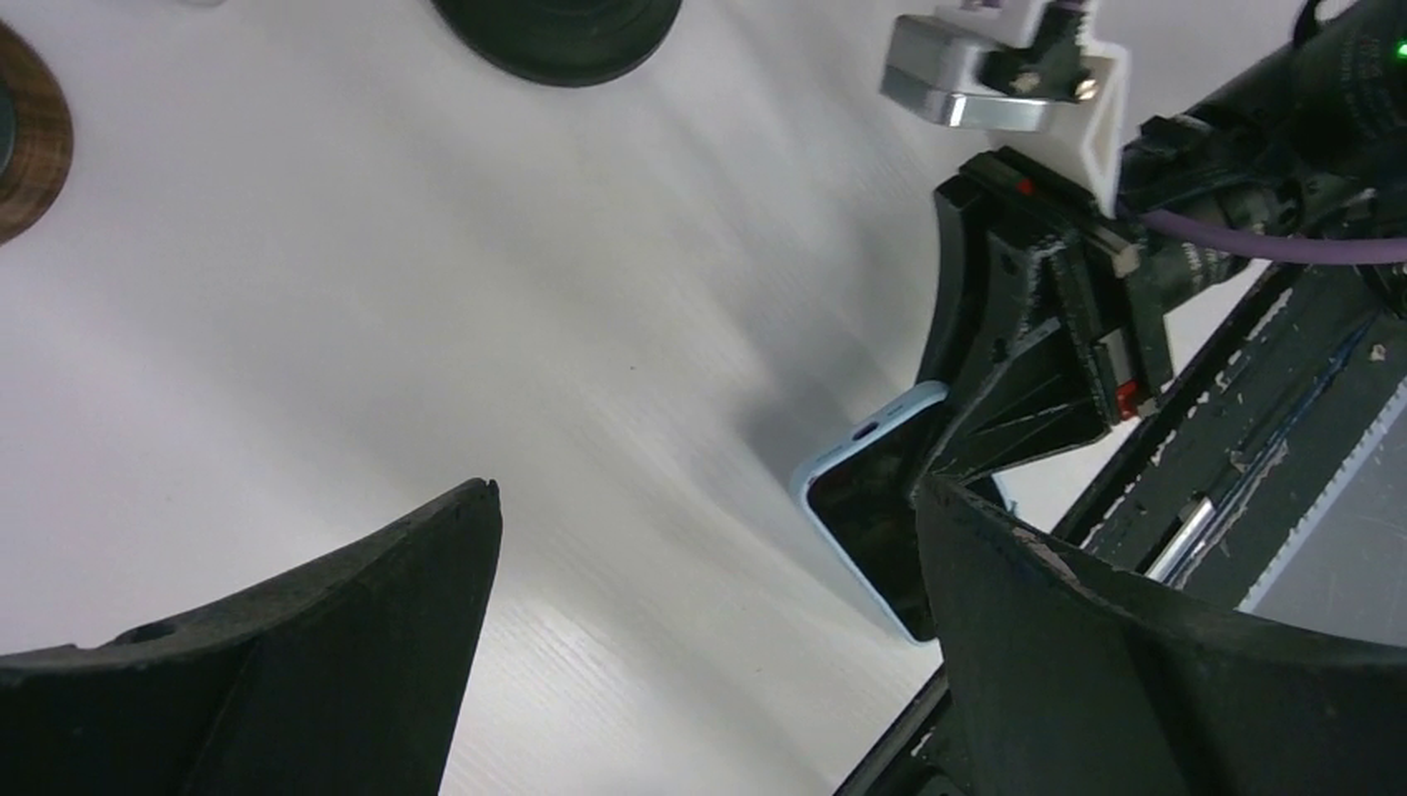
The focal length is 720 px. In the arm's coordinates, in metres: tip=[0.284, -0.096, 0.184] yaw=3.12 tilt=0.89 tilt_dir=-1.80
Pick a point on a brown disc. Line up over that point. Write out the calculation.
Brown disc: pixel (37, 173)
Where the gripper would land: (611, 438)
Error right in the picture ≈ -0.201 m
Error up in the picture ≈ 0.098 m
Picture right, in the arm's axes = (cos(yaw), sin(yaw)) = (cos(3.12), sin(3.12)) = (-1.000, 0.022)
Picture up, in the arm's axes = (-sin(yaw), cos(yaw)) = (-0.022, -1.000)
Move = error right × picture right + error up × picture up = -0.201 × (-1.000, 0.022) + 0.098 × (-0.022, -1.000) = (0.199, -0.102) m
Goal = tip + move = (0.284, -0.096) + (0.199, -0.102) = (0.483, -0.198) m
Length of the move = √(0.199² + (-0.102)²) = 0.224 m
Lined up before moving (within 0.02 m)? 0.224 ≥ 0.02, so no
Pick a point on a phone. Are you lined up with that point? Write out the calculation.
Phone: pixel (851, 481)
Where the gripper would land: (611, 438)
Error right in the picture ≈ 0.084 m
Error up in the picture ≈ -0.015 m
Picture right, in the arm's axes = (cos(yaw), sin(yaw)) = (cos(3.12), sin(3.12)) = (-1.000, 0.022)
Picture up, in the arm's axes = (-sin(yaw), cos(yaw)) = (-0.022, -1.000)
Move = error right × picture right + error up × picture up = 0.084 × (-1.000, 0.022) + (-0.015) × (-0.022, -1.000) = (-0.084, 0.017) m
Goal = tip + move = (0.284, -0.096) + (-0.084, 0.017) = (0.200, -0.079) m
Length of the move = √((-0.084)² + 0.017²) = 0.086 m
Lined up (within 0.02 m)? 0.086 ≥ 0.02, so no
